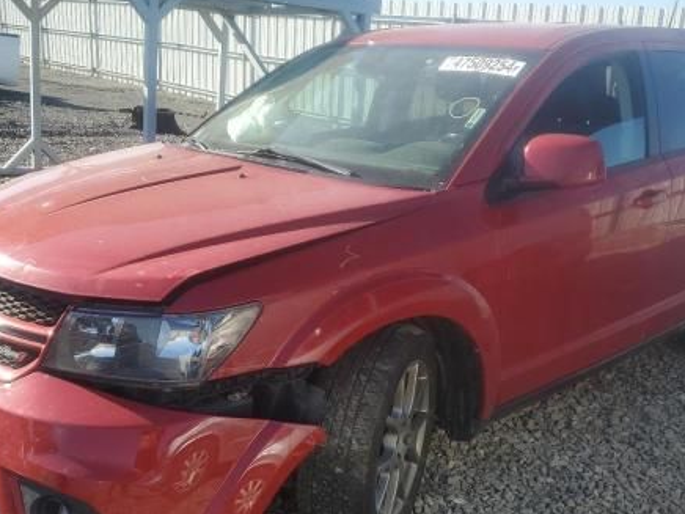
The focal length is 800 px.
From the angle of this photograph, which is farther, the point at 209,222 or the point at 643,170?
the point at 643,170

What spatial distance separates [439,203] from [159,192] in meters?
0.96

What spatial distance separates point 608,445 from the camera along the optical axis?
3.68 metres

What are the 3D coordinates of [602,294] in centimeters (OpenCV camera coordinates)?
(110, 16, 340)

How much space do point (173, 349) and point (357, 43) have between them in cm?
229

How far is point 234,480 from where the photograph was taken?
6.83 feet

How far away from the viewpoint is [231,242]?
2.27 m

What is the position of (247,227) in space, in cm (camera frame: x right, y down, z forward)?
(-28, -9, 237)

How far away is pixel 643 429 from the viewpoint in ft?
12.7

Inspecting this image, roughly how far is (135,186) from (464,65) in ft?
4.65

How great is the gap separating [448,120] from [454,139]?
6.1 inches

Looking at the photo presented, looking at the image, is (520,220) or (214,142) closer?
(520,220)

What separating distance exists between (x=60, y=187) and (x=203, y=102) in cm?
1755

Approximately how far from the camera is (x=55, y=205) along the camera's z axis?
8.72 feet

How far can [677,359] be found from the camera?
4.86 m

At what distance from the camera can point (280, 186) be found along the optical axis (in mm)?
2825

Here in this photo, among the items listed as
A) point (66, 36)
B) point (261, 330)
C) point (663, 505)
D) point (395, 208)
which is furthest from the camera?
point (66, 36)

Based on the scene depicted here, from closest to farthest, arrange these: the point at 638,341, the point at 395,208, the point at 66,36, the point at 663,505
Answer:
the point at 395,208 → the point at 663,505 → the point at 638,341 → the point at 66,36

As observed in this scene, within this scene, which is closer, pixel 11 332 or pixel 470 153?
pixel 11 332

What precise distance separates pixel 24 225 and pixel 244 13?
753 centimetres

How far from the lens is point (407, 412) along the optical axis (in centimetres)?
276

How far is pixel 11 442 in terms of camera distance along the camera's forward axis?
204cm

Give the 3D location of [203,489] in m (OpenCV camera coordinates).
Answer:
(-0.36, 0.60, 2.05)
